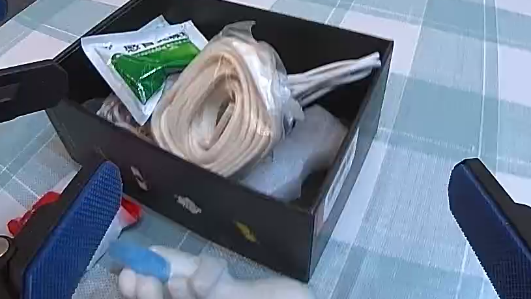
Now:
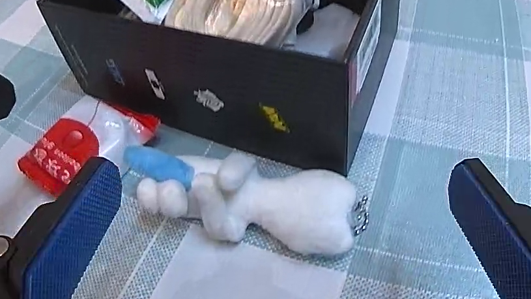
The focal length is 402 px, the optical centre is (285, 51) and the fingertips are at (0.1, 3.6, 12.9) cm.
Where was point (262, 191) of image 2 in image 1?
[230, 294]
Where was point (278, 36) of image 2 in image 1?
[256, 160]
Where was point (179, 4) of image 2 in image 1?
[166, 102]
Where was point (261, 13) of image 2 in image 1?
[242, 136]
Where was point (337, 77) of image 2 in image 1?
[303, 220]
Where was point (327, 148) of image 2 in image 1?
[292, 261]
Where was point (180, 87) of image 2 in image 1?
[162, 188]
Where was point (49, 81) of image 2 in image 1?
[37, 138]
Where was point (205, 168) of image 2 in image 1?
[181, 266]
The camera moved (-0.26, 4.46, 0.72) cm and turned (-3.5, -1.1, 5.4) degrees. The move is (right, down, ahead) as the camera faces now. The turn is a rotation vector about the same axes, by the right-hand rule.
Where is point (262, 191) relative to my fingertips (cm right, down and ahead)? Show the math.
In image 1: (230, 294)
Lens distortion: too large to triangulate
Estimated depth ≈ 15.7 cm
Right of the camera ≈ -1.0 cm
Down from the camera ≈ 5.7 cm
Offset = (right, down, depth) − fingertips = (-1.0, 5.7, 15.7) − (0.1, 3.6, 12.9) = (-1.1, 2.1, 2.8) cm
Between the fingers? no
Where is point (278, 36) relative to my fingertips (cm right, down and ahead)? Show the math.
In image 1: (256, 160)
Lens distortion: small
With the camera's turn undone = (256, 160) rotated by (3.5, 1.1, -5.4) degrees = (273, 136)
Disparity in y = 136 − 36 = 100 px
Pixels from centre = 136 − 51 = 85 px
Depth = (focal length × move down − pixels from centre × move ahead) ÷ disparity = (402 × 4.46 − 85 × 0.72) ÷ 100 = (1792.92 − 61.2) ÷ 100 = 1731.72 ÷ 100 = 17.3 cm
Right of the camera = (x − centre x) × depth ÷ focal length = (278 − 285) × 17.3 ÷ 402 = -0.3 cm
Down from the camera = (y − centre y) × depth ÷ focal length = (36 − 51) × 17.3 ÷ 402 = -0.6 cm
Offset = (right, down, depth) − fingertips = (-0.3, -0.6, 17.3) − (0.1, 3.6, 12.9) = (-0.4, -4.2, 4.4) cm
Between the fingers? no
